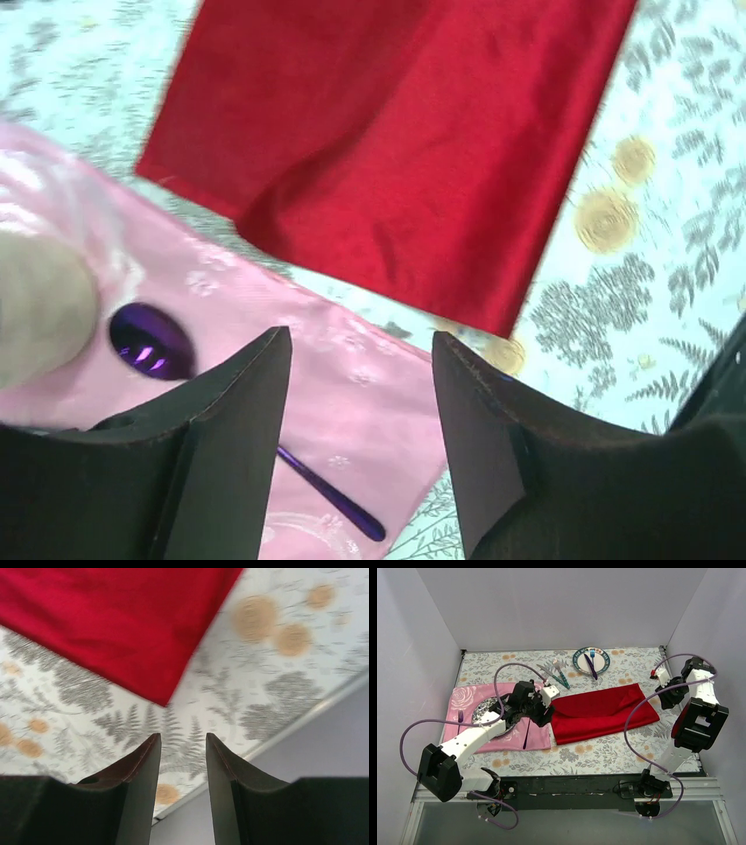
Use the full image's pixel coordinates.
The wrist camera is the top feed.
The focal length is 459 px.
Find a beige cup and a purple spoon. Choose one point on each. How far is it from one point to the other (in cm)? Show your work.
Beige cup: at (35, 310), depth ~ 21.8 cm
Purple spoon: at (151, 339), depth ~ 26.1 cm
Offset in the image plane ~ 4.1 cm
Depth offset = 26.1 - 21.8 = 4.3 cm
Straight-line distance = sqrt(offset in the image plane**2 + depth offset**2) = sqrt(4.1**2 + 4.3**2) = 5.9 cm
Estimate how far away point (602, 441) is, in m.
0.06
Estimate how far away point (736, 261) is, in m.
0.29
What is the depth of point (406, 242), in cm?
28.0
